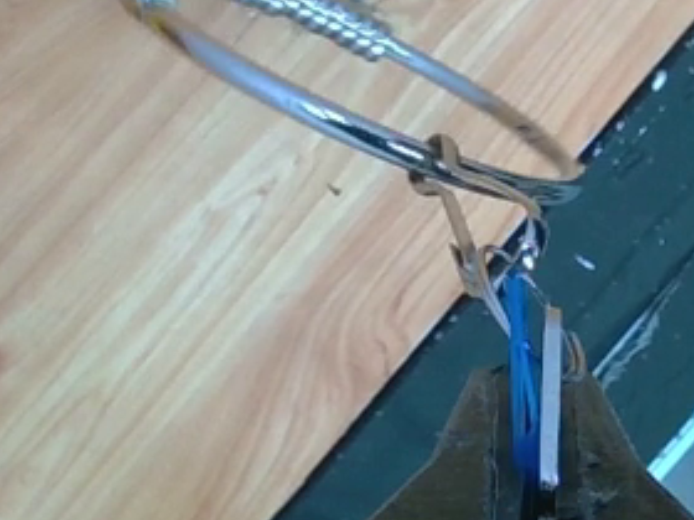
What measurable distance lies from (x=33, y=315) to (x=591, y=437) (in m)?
0.266

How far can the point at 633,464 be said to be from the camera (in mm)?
103

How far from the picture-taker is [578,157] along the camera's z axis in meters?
0.373

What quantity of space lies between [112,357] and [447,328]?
0.112 metres

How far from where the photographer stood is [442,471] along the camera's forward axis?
10.3 centimetres

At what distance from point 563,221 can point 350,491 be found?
0.127 m

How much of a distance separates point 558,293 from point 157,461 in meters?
0.151

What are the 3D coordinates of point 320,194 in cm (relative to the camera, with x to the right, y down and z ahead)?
(-0.7, -2.1, 35.5)

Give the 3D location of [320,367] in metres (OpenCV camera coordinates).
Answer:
(-0.007, 0.037, 0.380)

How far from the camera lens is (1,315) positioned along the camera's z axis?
0.346 m

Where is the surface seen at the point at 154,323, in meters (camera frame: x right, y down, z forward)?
(-0.059, 0.020, 0.360)

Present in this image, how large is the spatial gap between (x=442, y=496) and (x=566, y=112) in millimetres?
287

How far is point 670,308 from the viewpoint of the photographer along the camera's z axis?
40.1cm

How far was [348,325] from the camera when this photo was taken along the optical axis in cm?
37.6

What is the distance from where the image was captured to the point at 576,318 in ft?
1.298

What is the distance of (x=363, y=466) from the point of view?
0.399 metres

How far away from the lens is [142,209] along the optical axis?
34.4cm

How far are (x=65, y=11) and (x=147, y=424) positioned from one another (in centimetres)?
13.7
